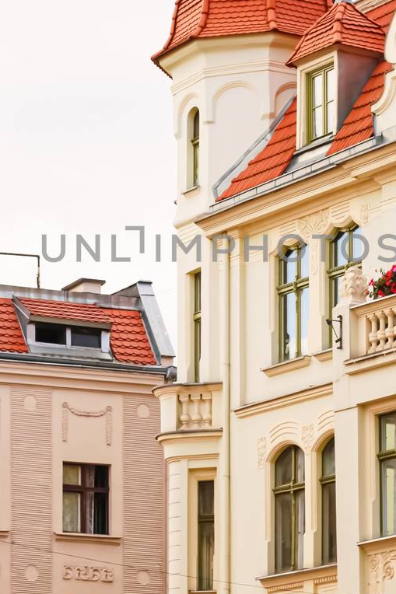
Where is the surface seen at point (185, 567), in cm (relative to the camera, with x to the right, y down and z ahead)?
(-20, 441, 3870)

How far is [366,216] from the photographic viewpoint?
118 feet

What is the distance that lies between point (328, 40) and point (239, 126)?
3.07m

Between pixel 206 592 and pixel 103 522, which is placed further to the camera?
pixel 103 522

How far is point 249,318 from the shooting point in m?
38.4

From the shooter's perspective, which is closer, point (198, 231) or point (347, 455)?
point (347, 455)

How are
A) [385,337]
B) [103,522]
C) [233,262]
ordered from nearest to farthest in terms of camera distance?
[385,337] < [233,262] < [103,522]

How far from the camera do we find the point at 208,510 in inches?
1539

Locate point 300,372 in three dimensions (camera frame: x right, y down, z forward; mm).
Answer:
(1596, 1178, 36899)

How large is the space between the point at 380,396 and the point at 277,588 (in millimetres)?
4764

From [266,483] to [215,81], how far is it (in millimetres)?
7425

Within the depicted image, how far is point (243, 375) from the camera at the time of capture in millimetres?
38314

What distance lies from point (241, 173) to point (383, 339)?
7.29m

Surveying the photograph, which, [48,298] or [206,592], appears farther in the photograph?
[48,298]

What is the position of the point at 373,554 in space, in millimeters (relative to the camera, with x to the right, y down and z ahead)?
(2438, 3575, 32975)

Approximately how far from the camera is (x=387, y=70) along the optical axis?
36.9 meters

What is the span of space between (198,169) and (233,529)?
6.55 m

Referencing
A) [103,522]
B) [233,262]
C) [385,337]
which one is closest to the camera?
[385,337]

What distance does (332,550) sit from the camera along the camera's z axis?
35359 mm

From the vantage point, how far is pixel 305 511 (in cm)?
3623

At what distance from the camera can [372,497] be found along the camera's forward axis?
33146 millimetres

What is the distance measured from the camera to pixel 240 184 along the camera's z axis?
39401 millimetres

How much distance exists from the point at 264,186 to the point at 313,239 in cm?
135
